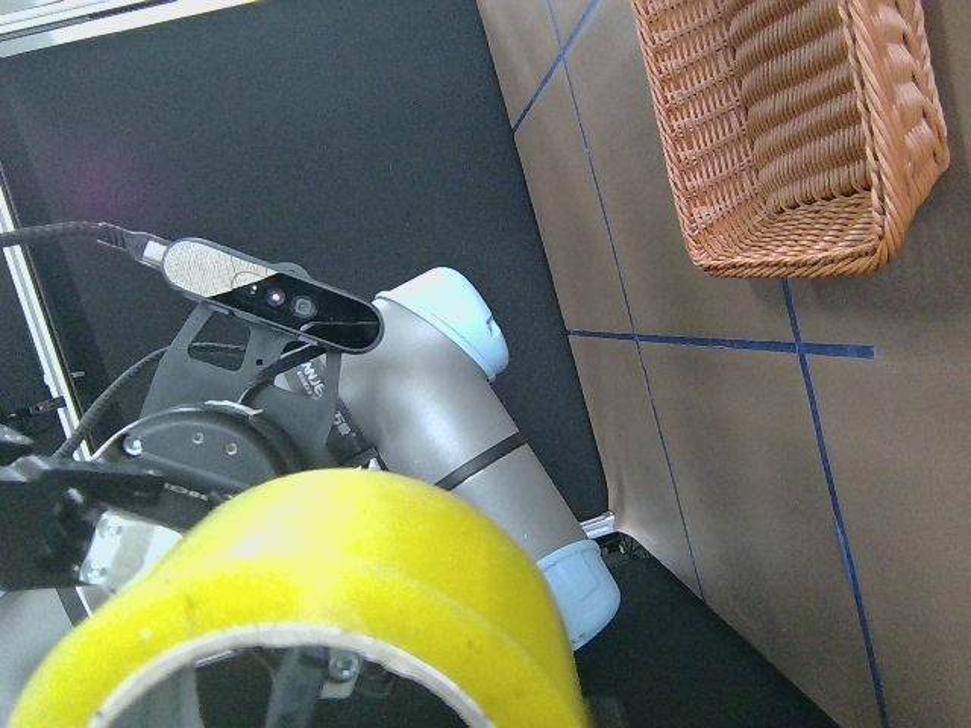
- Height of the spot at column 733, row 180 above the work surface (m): 0.027
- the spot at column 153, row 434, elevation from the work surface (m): 0.416
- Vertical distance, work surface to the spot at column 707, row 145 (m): 0.039
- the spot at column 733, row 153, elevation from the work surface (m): 0.023
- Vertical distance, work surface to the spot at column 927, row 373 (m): 0.000
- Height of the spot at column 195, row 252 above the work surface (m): 0.387
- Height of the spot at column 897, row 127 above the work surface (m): 0.051
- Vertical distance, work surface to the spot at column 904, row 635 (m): 0.000
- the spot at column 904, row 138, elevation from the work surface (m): 0.046
